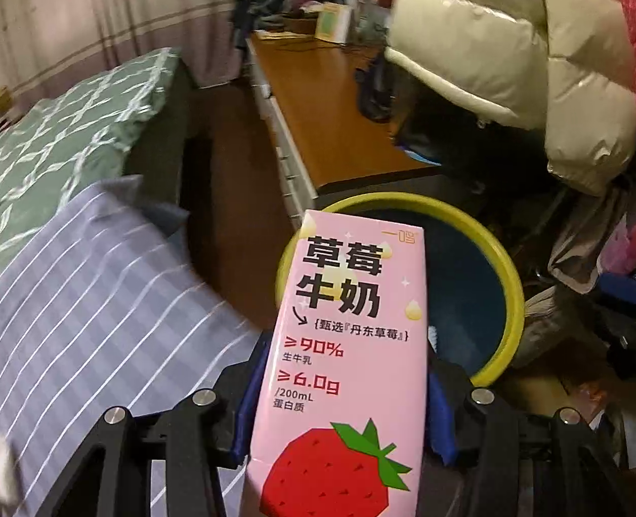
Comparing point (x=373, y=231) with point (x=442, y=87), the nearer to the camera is point (x=373, y=231).
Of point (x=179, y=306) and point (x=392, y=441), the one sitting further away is point (x=179, y=306).
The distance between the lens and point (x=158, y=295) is 21 cm.
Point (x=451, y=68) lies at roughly 29 cm from the camera.
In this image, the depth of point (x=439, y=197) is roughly 64 cm.
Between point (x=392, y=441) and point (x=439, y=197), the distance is 65 cm.
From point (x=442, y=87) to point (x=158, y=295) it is 37 cm.
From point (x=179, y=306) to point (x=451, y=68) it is 37 cm.
